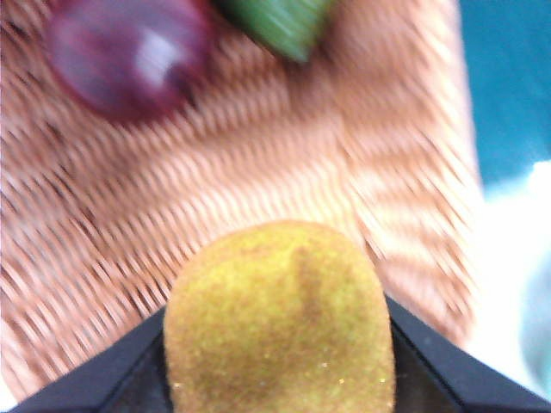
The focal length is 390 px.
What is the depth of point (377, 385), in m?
0.083
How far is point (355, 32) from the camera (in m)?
0.158
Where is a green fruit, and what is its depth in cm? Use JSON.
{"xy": [275, 26], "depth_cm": 14.2}
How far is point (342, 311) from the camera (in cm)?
8.3
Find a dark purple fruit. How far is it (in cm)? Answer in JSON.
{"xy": [128, 55], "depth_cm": 12.4}
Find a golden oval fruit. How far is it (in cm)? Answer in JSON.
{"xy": [281, 318], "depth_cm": 8.2}
